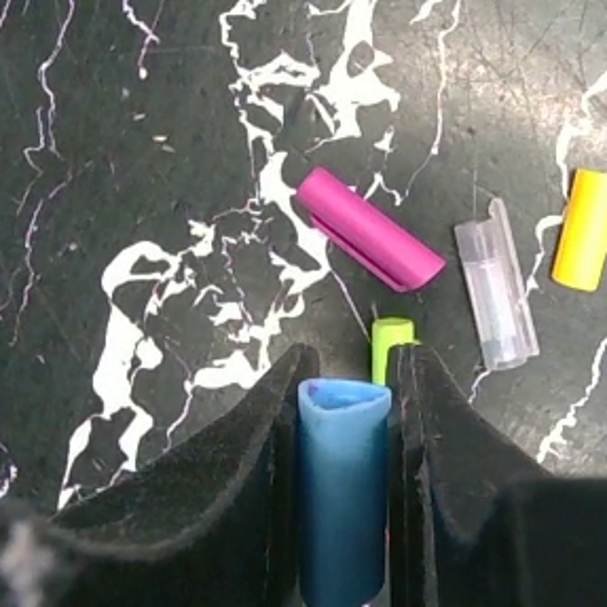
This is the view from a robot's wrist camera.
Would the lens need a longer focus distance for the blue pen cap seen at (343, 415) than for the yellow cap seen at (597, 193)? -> no
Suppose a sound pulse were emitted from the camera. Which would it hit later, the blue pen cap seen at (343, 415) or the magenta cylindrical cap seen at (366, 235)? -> the magenta cylindrical cap
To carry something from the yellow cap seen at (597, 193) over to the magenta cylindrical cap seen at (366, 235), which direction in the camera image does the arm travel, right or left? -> left
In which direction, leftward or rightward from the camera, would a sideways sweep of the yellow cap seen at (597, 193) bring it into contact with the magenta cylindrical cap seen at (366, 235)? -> leftward
